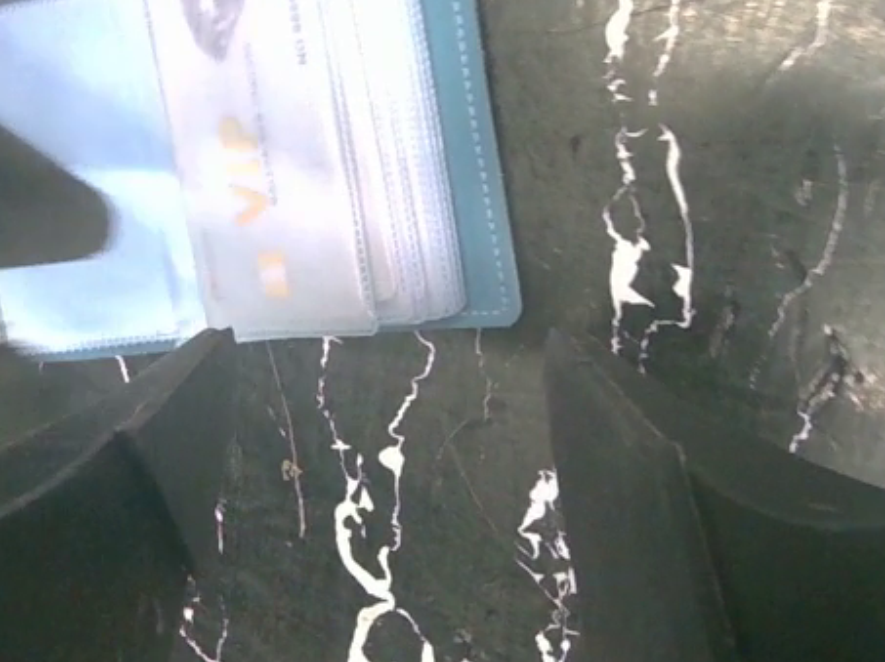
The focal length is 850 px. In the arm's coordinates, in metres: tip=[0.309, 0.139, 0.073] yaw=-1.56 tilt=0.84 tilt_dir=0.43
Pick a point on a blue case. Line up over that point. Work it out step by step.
Blue case: pixel (49, 61)
Spot straight below the gripper: (479, 293)
Gap right in the image ≈ -0.120 m
Gap up in the image ≈ 0.056 m
Image right, in the arm's axes = (cos(yaw), sin(yaw)) = (cos(-1.56), sin(-1.56)) = (0.011, -1.000)
Image up, in the arm's axes = (-sin(yaw), cos(yaw)) = (1.000, 0.011)
Move = gap right · image right + gap up · image up = -0.120 · (0.011, -1.000) + 0.056 · (1.000, 0.011) = (0.055, 0.121) m
Goal = tip + move = (0.309, 0.139) + (0.055, 0.121) = (0.364, 0.260) m
Distance to move = √(0.055² + 0.121²) = 0.133 m
Lined up before moving (within 0.02 m)? 0.133 ≥ 0.02, so no
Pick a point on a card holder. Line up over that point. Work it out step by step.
Card holder: pixel (366, 247)
Spot straight below the gripper: (479, 293)
Gap right in the image ≈ -0.023 m
Gap up in the image ≈ 0.010 m
Image right, in the arm's axes = (cos(yaw), sin(yaw)) = (cos(-1.56), sin(-1.56)) = (0.011, -1.000)
Image up, in the arm's axes = (-sin(yaw), cos(yaw)) = (1.000, 0.011)
Move = gap right · image right + gap up · image up = -0.023 · (0.011, -1.000) + 0.010 · (1.000, 0.011) = (0.010, 0.023) m
Goal = tip + move = (0.309, 0.139) + (0.010, 0.023) = (0.319, 0.162) m
Distance to move = √(0.010² + 0.023²) = 0.025 m
Lined up before moving (within 0.02 m)? 0.025 ≥ 0.02, so no
